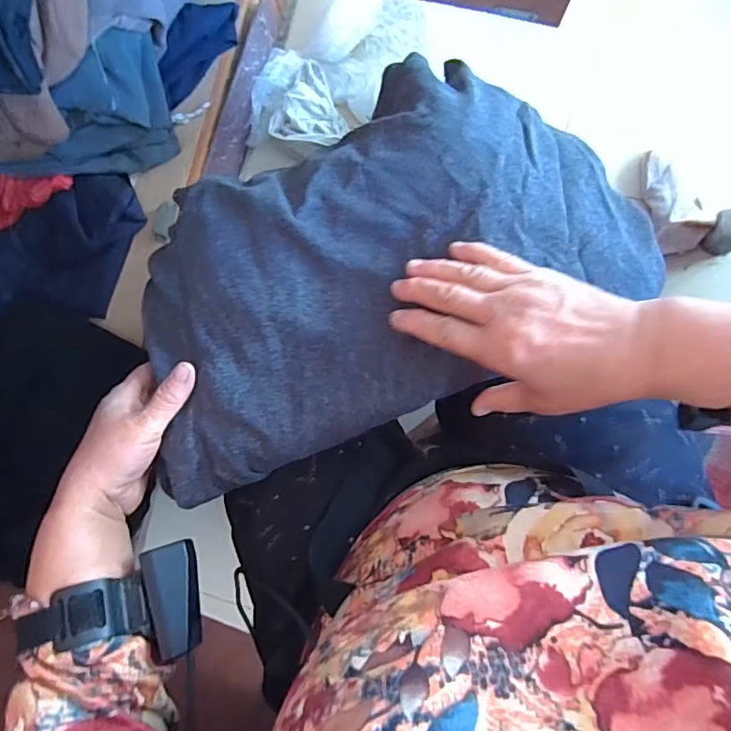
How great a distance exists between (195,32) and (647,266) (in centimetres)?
63.3

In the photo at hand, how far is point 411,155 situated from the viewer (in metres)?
0.380

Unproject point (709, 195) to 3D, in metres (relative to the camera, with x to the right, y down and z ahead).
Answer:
(0.510, -0.251, 0.794)

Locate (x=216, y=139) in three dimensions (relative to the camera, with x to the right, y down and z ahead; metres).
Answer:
(-0.210, -0.319, 0.756)

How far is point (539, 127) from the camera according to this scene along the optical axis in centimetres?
41.2

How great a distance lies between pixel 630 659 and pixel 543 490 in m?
0.160

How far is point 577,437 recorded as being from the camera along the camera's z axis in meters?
0.392

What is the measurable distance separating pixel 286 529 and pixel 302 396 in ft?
0.347

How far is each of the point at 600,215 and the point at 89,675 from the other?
17.81 inches

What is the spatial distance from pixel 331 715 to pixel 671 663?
0.447 ft

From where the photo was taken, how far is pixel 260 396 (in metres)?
0.383

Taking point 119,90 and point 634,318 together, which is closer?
point 634,318

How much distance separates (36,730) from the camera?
0.299m

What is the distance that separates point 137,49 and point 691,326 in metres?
0.650

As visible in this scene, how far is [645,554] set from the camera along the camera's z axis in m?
0.243

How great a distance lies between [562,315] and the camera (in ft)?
1.021

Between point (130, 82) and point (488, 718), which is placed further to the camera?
point (130, 82)

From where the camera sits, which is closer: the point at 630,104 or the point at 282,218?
the point at 282,218

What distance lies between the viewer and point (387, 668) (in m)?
0.236

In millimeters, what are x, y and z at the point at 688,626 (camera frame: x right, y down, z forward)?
(125, 101, 208)

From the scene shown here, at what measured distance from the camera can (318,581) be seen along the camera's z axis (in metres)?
0.383

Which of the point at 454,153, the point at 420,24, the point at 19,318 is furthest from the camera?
the point at 420,24

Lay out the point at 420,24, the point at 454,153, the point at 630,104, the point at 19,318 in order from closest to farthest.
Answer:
the point at 454,153, the point at 19,318, the point at 420,24, the point at 630,104
